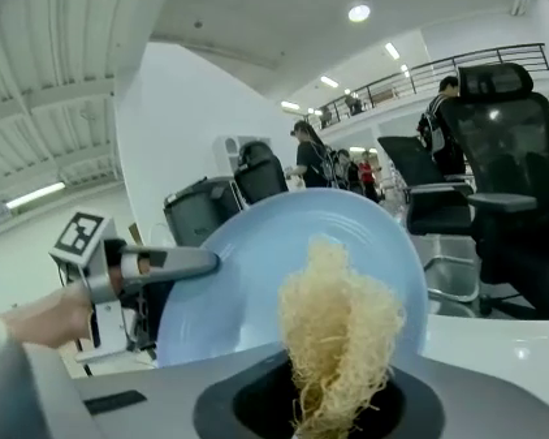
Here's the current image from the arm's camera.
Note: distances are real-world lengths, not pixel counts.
* **point-to-point distance the spot at pixel (169, 226)–the spot at pixel (458, 325):** 1.9m
* **more distant of the spot at pixel (273, 124) / the spot at pixel (167, 198):** the spot at pixel (273, 124)
* **the spot at pixel (271, 123) distance from viewpoint:** 3.6m
* **camera-to-spot at pixel (458, 325) distance:** 0.2m
* **range to the spot at pixel (169, 226):** 1.7m
* **farther target (the spot at pixel (358, 106), the spot at pixel (387, 179)):** the spot at pixel (358, 106)
* **3D distance between the spot at pixel (273, 124) and the spot at pixel (387, 179):** 2.9m
